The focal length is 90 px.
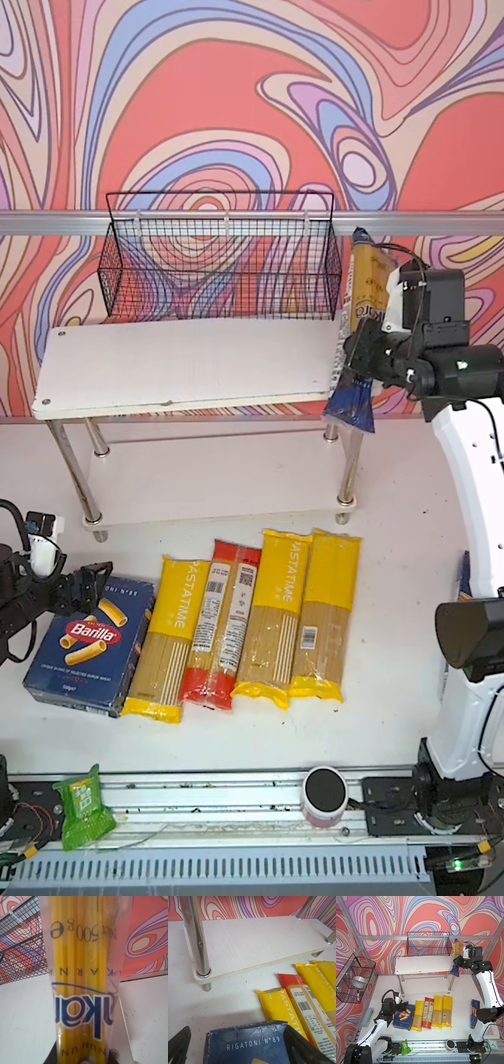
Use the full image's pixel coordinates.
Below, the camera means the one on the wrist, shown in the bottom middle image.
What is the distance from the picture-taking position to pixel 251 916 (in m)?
0.509

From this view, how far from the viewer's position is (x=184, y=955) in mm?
262

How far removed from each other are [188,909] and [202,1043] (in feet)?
0.693

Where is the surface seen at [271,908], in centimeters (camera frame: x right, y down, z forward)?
(10.3, -36.5, 53.2)

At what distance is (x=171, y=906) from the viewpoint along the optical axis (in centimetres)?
31.4

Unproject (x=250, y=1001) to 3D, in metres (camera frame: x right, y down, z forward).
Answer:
(-0.007, 0.052, 0.254)

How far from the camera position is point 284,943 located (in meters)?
0.320

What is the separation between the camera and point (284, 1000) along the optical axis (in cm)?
25.3

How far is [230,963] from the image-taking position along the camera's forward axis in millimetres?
214

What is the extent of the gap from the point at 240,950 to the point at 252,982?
3.74 inches

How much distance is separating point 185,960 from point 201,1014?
0.163 m

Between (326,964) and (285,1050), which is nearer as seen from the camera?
(285,1050)

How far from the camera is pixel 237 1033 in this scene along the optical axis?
144 mm

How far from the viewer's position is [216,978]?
0.189 meters

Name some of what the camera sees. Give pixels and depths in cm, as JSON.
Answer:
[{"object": "rigatoni box", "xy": [246, 1044], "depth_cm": 14.3}]

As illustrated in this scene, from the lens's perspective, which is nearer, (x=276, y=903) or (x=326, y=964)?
(x=326, y=964)

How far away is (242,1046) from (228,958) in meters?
0.165

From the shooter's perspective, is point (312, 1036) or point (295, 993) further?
point (295, 993)
